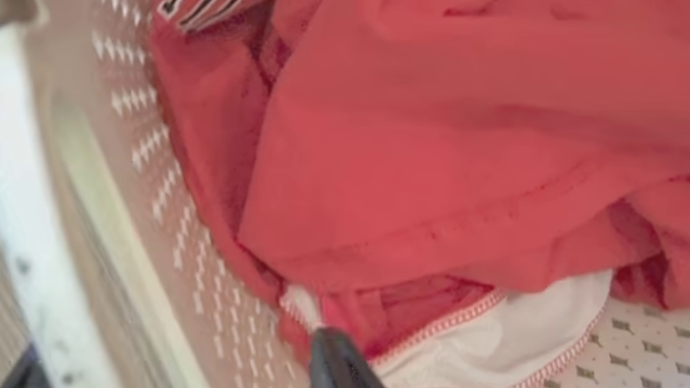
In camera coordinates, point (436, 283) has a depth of 205 millimetres.
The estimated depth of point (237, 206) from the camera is 193 millimetres.
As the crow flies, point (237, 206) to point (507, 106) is 81 millimetres.
